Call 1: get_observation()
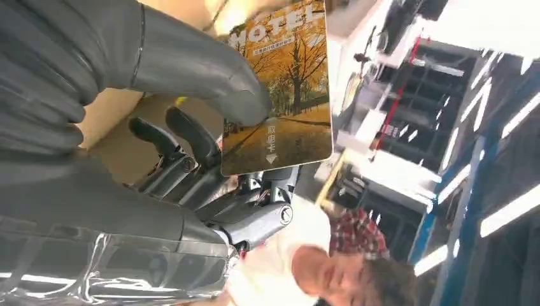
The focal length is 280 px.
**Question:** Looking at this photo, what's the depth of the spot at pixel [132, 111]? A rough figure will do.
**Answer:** 484 millimetres

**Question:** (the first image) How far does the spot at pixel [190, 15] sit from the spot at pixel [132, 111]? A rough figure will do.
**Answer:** 209 millimetres

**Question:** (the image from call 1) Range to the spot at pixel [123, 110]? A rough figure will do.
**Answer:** 472 millimetres

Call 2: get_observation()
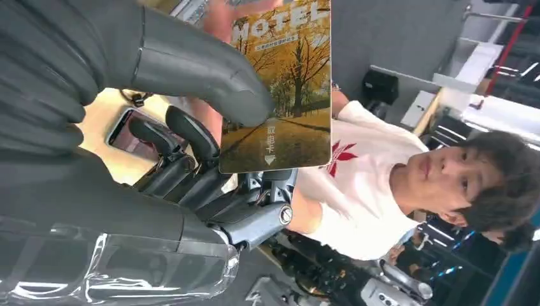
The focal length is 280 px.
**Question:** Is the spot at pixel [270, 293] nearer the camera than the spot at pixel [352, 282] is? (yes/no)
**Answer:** no

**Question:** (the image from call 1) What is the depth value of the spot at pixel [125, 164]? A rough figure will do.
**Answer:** 360 millimetres

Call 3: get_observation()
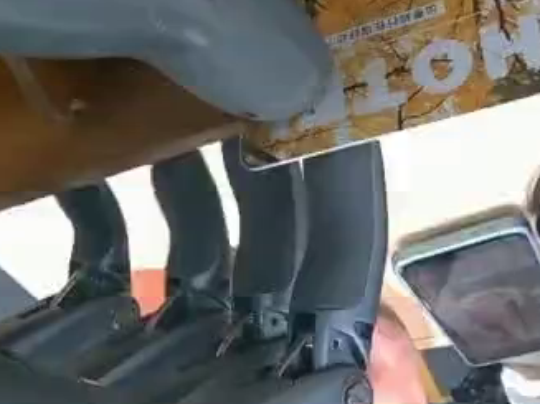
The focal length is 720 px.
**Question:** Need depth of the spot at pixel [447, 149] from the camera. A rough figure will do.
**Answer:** 347 millimetres

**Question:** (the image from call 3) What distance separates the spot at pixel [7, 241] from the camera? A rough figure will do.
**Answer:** 414 millimetres

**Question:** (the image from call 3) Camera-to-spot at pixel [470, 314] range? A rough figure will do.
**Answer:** 442 millimetres

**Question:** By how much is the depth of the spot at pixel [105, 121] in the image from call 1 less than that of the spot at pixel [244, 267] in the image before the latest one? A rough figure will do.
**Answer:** 2377 millimetres

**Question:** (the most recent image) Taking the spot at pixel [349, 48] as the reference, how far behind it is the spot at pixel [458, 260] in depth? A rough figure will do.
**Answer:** 258 millimetres

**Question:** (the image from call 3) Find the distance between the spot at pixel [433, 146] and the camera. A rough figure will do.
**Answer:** 344 millimetres

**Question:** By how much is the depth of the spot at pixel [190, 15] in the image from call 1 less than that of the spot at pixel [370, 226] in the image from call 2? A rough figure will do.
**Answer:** 169 millimetres

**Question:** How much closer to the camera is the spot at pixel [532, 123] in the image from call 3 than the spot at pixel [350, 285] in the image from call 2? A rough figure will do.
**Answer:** 1414 millimetres

